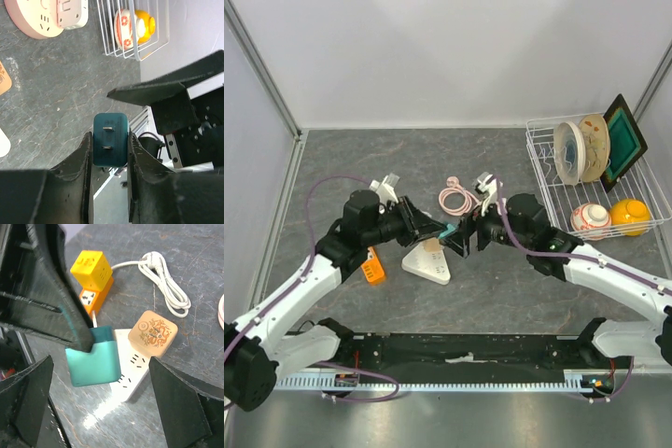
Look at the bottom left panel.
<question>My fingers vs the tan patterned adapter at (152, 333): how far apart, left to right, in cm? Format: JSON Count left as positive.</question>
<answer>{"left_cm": -7.3}</answer>
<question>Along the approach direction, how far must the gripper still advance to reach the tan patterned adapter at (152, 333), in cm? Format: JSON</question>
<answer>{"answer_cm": 9.3}</answer>
